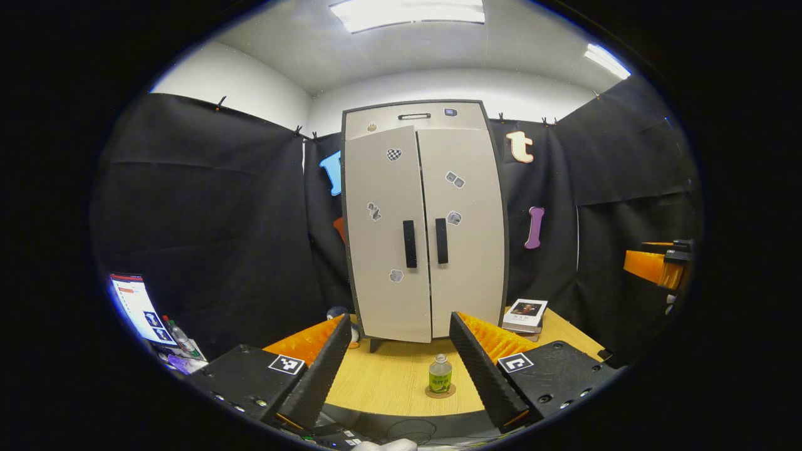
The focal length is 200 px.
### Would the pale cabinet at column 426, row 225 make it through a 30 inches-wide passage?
Yes

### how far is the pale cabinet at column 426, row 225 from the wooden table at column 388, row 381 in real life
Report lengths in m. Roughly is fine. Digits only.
0.61

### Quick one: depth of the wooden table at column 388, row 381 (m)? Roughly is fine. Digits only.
0.49

